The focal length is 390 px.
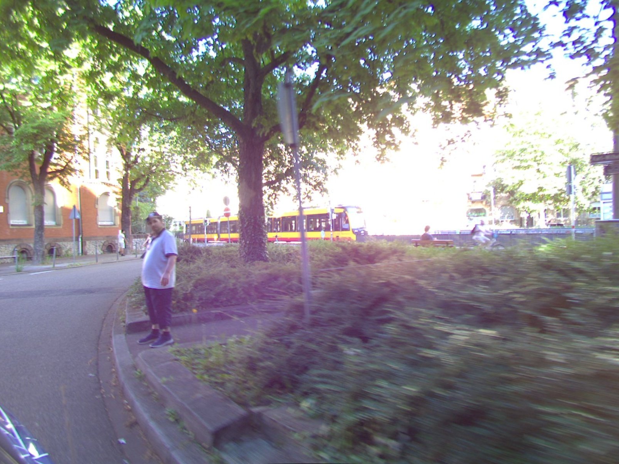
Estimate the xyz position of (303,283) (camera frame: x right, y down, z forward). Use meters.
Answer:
(-0.10, 0.93, 7.19)

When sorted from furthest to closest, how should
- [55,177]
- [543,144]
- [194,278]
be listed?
1. [543,144]
2. [55,177]
3. [194,278]

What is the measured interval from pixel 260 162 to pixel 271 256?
8.10 ft

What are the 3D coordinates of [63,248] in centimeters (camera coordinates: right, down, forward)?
(-1624, 103, 2570)

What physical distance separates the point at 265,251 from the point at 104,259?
18.9 metres

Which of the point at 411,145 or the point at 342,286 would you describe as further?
the point at 411,145

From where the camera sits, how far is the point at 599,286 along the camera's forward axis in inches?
102

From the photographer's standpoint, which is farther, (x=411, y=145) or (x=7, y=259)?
(x=7, y=259)

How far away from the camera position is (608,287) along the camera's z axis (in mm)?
2590

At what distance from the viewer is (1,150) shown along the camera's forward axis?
18576 mm

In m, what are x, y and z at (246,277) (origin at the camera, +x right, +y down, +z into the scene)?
(-1.12, 0.80, 6.94)

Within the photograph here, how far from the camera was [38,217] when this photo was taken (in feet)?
79.3

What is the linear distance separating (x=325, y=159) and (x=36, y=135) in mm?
13809

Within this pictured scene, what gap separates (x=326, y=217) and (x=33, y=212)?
20157mm

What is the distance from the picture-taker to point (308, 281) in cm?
696

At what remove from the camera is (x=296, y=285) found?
264 inches

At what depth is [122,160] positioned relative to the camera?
25449 millimetres

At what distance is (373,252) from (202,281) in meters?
3.50

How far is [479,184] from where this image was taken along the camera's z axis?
52056 millimetres

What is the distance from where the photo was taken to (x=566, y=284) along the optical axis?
2.62 m

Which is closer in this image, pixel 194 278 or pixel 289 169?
pixel 194 278

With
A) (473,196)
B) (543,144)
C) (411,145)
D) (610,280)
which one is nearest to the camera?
(610,280)

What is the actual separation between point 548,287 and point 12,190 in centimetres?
2773
